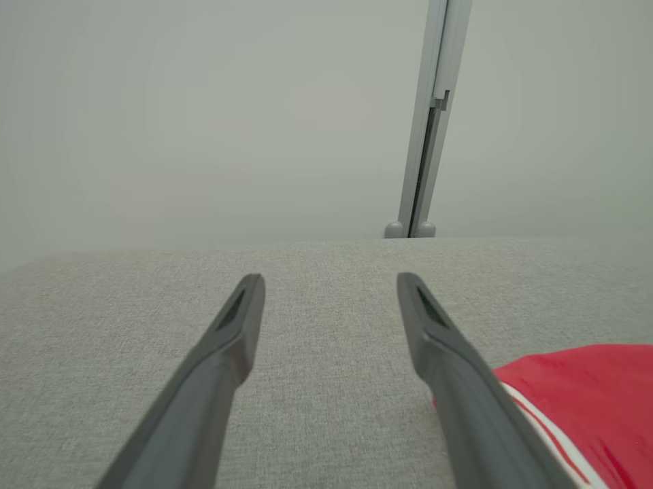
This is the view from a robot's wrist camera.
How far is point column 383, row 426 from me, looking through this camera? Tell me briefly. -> The camera is 180 mm from point column 383, row 426.
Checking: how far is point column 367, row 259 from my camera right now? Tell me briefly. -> 354 mm.
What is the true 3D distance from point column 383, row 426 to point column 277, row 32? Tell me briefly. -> Best guess: 601 mm.
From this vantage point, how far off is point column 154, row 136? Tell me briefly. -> About 621 mm.
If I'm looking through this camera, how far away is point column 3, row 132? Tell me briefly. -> I'd estimate 595 mm.
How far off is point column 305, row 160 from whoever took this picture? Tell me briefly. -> Its depth is about 661 mm.
